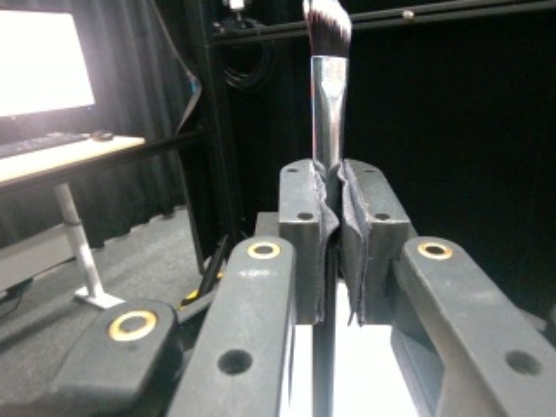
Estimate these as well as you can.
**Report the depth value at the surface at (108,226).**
228 cm

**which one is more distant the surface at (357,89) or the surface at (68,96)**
the surface at (68,96)

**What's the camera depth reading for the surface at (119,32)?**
215 cm

